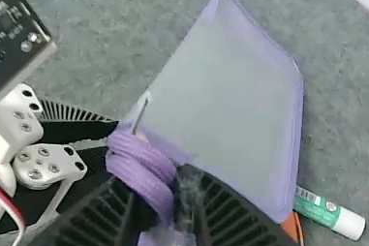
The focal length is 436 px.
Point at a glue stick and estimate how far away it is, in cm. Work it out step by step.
Location: (322, 211)
Endpoints: (322, 224), (333, 203)
Apparent size = sqrt((333 - 322)^2 + (224 - 203)^2) = 24 px
Actual size: about 1.9 cm
Distance from the camera = focal length * actual size / apparent size = 436 * 1.9 / 24 = 34.5 cm
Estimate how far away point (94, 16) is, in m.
0.451
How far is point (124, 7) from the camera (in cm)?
46.5
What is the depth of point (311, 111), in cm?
42.6
